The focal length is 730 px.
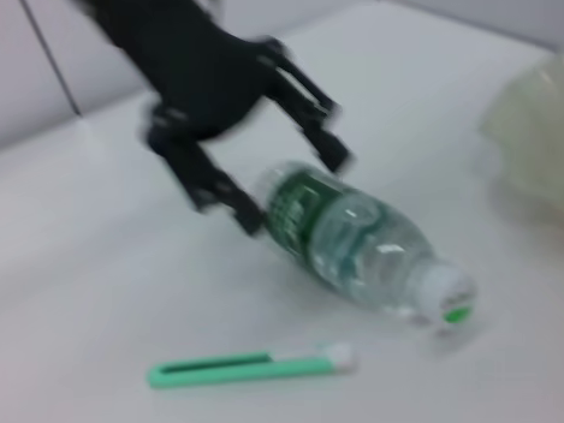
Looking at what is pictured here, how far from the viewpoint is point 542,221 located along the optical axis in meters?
0.477

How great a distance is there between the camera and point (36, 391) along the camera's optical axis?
47.6cm

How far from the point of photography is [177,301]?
0.514 metres

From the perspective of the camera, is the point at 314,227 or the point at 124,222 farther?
the point at 124,222

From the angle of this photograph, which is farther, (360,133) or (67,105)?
(67,105)

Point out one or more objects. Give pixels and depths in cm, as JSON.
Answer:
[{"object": "bottle", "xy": [367, 243], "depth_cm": 42.2}]

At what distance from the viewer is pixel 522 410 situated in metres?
0.358

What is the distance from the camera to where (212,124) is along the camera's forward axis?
0.390 meters

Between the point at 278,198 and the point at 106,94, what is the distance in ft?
1.559

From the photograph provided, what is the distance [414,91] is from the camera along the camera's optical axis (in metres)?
0.690

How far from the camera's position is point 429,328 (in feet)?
1.390

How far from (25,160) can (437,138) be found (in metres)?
0.452

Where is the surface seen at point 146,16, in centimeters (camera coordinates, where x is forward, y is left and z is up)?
(38.8, 7.2, 10.4)

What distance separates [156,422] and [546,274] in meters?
0.244

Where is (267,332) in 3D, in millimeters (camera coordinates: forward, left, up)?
(461, 9, -76)

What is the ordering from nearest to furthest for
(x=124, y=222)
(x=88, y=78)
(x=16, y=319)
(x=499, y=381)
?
(x=499, y=381), (x=16, y=319), (x=124, y=222), (x=88, y=78)

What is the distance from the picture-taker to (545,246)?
456 mm

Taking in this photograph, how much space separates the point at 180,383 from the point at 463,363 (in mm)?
165
